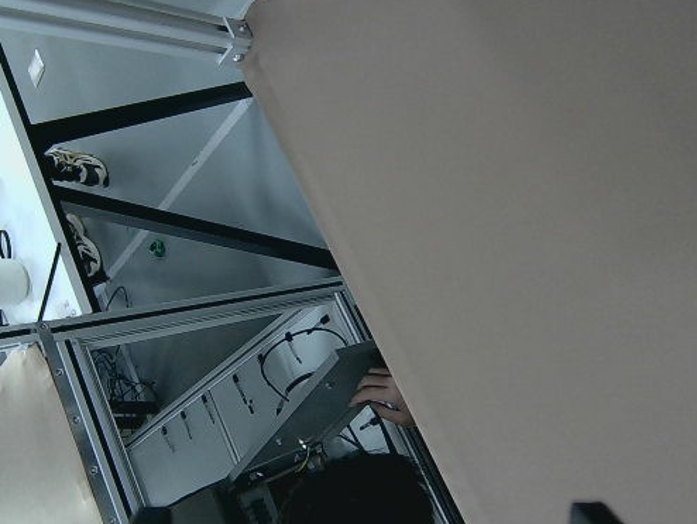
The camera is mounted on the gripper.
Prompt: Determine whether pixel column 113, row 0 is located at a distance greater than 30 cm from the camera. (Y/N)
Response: Y

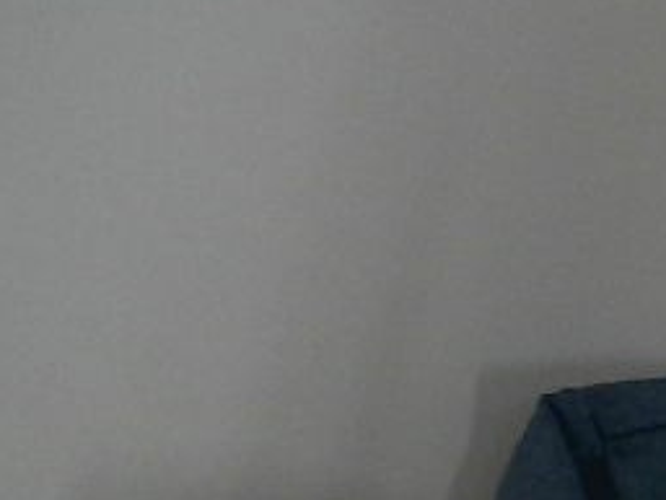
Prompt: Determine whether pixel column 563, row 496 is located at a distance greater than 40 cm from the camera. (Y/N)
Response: N

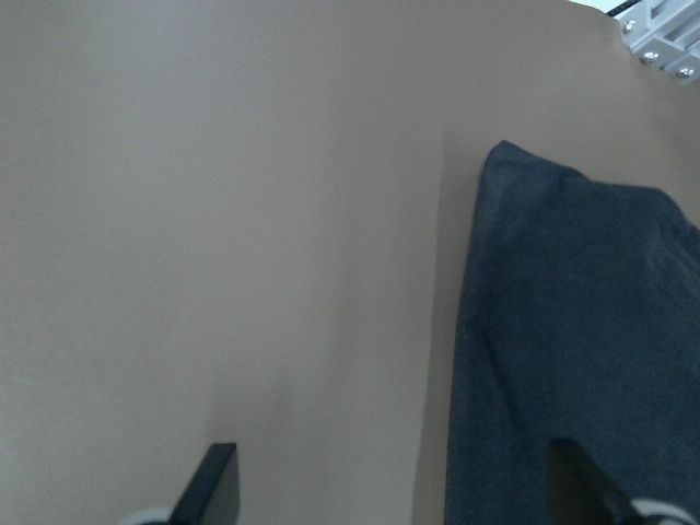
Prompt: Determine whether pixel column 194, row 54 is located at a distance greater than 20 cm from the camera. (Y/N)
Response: Y

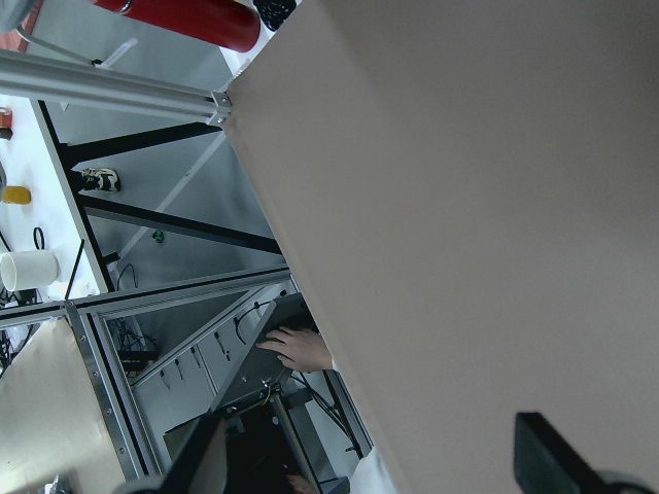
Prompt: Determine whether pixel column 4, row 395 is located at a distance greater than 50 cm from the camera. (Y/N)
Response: Y

